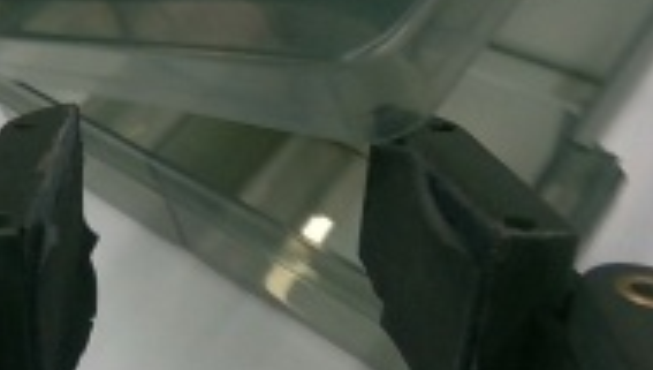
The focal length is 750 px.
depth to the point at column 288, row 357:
164 millimeters.
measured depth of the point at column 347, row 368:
162 millimeters.
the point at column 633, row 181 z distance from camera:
186 millimeters.
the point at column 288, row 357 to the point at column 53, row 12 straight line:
99 millimeters.
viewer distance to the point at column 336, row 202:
186 millimeters.
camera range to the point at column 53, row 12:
175 millimeters.
